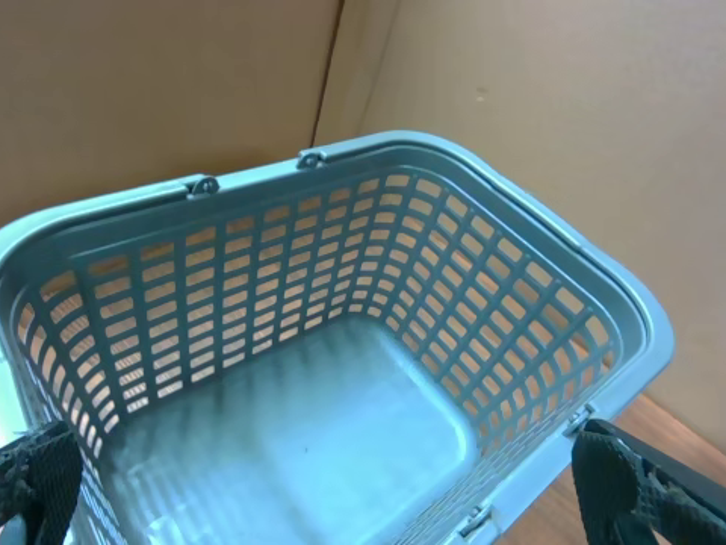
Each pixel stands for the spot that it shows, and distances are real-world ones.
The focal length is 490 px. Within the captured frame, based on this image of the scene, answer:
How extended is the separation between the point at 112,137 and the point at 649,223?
0.65m

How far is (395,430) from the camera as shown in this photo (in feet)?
1.76

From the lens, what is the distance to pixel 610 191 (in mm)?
641

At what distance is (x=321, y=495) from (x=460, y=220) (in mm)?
304

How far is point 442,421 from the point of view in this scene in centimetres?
55.9

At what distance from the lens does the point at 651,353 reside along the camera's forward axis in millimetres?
351

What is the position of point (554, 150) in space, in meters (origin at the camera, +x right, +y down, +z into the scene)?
(0.253, -0.162, 0.667)

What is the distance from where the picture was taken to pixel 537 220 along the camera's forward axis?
1.471 feet

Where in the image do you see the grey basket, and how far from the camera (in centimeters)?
[301,159], 41.8 centimeters

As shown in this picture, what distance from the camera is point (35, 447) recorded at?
0.255ft

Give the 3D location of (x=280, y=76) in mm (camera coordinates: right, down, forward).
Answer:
(-115, -271, 674)

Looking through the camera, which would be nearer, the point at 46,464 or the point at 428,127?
the point at 46,464

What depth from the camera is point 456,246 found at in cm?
51.6

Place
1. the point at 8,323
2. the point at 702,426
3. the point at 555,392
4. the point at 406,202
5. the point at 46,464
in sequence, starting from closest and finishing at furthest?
the point at 46,464, the point at 8,323, the point at 555,392, the point at 406,202, the point at 702,426

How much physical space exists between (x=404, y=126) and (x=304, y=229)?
1.345 ft

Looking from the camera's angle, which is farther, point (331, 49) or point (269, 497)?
point (331, 49)

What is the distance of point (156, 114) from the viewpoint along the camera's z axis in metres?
0.57

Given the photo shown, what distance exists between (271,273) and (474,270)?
0.20 metres
